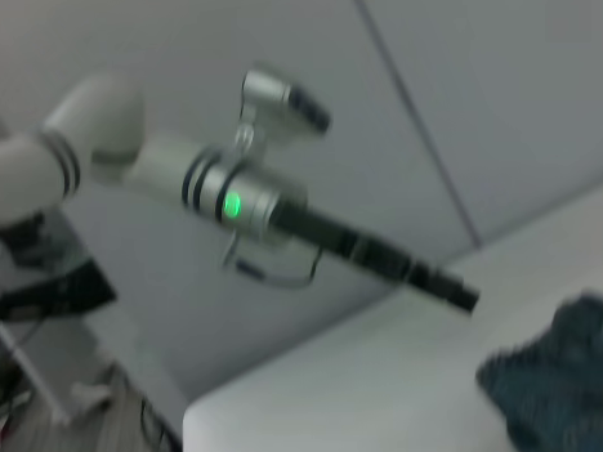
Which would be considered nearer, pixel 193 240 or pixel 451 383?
pixel 451 383

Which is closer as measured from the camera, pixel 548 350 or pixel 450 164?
pixel 548 350

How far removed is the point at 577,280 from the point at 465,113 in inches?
9.01

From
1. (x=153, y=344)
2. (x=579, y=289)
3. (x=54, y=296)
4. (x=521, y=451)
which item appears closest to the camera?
(x=521, y=451)

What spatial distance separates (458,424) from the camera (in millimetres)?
601

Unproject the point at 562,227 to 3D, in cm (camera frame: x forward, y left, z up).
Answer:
(84.3, -27.7, -0.2)

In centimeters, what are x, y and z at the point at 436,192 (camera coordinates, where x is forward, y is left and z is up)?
(87.6, -15.0, 3.7)

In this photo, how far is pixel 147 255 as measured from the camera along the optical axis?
0.853 m

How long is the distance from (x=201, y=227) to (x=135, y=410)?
2.124m

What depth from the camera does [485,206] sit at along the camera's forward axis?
0.891 metres

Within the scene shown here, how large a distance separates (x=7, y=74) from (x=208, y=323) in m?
0.341

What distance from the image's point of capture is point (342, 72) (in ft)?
2.689

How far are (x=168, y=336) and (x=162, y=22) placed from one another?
0.348 metres

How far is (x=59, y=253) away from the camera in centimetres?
183.6

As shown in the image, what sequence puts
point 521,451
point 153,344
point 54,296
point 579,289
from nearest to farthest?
point 521,451, point 579,289, point 153,344, point 54,296

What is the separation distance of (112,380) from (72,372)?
242 mm

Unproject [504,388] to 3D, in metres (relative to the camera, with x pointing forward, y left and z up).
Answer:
(0.587, -0.151, -0.122)

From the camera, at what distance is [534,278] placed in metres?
0.766

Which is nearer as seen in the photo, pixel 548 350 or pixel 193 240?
pixel 548 350

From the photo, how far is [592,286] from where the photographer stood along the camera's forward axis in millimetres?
697

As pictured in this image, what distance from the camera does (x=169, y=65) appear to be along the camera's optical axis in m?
0.792

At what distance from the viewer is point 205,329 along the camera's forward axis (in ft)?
2.923

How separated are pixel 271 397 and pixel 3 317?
3.154ft
